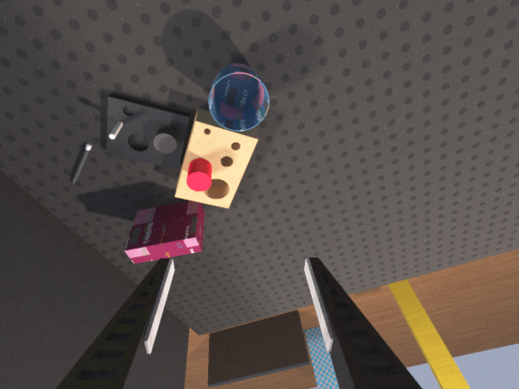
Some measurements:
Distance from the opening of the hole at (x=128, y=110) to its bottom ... 0.6 cm
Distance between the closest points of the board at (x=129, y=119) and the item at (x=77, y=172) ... 2.7 cm
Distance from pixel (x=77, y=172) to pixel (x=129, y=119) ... 16.2 cm
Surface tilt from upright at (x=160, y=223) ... 0°
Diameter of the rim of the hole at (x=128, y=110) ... 1.8 cm
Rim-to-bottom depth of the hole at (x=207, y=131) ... 1.4 cm
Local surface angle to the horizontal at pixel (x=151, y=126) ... 0°
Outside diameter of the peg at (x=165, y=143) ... 3.8 cm
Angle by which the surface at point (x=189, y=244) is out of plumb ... 90°
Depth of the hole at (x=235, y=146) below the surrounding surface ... 2.1 cm
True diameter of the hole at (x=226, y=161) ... 2.2 cm
